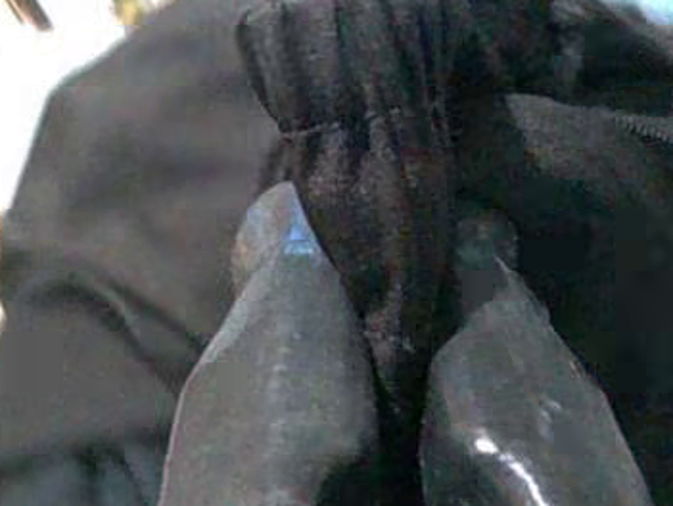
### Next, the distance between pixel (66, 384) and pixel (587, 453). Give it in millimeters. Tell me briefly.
Straight-line distance, pixel (66, 384) to pixel (587, 453): 209 mm.

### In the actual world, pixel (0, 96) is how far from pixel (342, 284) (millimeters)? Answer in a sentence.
As the crow flies, pixel (0, 96) to pixel (342, 284) is 1050 mm.

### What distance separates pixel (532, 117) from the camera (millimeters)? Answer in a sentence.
Judging by eye, pixel (532, 117) is 107 mm from the camera.

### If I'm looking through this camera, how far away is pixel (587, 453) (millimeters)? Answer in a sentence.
The depth of pixel (587, 453) is 57 mm.

